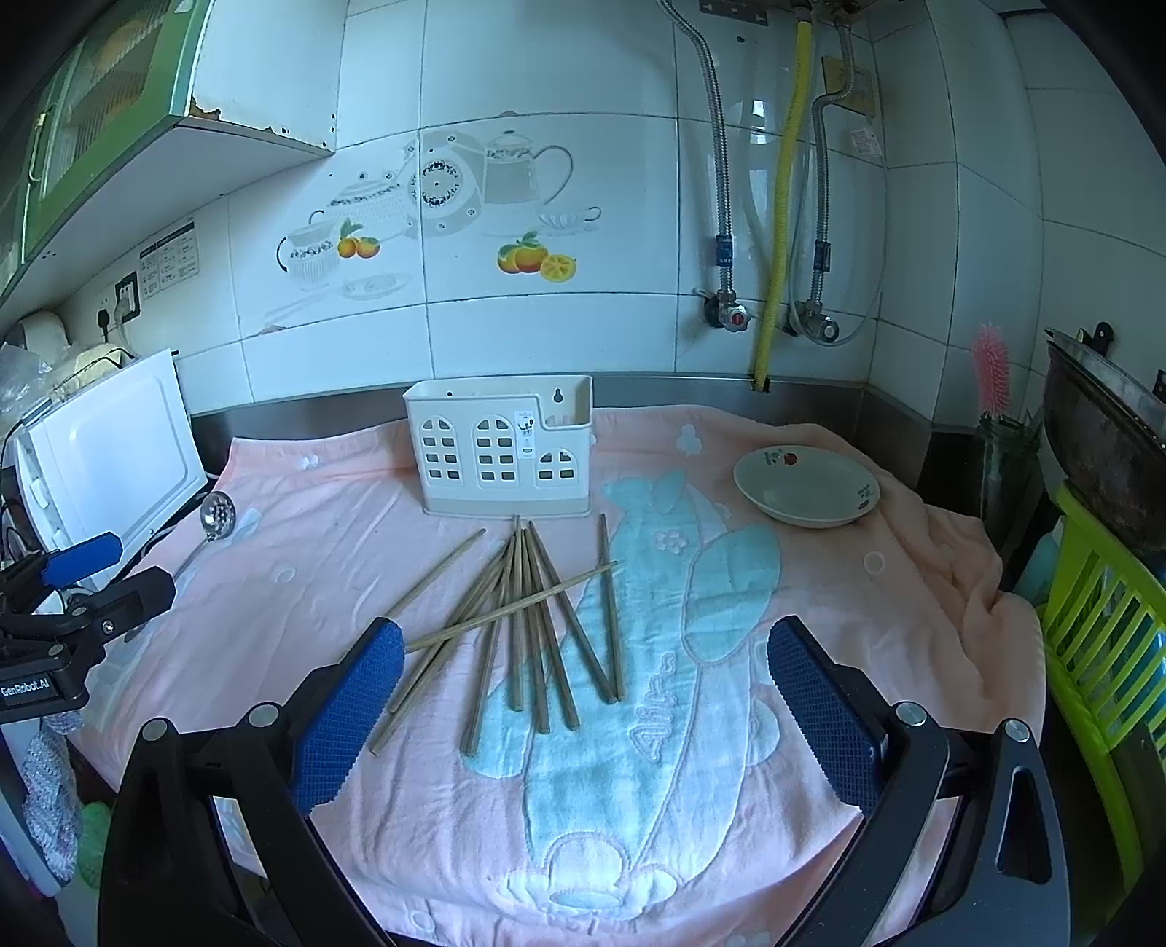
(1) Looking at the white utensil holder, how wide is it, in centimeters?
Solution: Something like 19 cm.
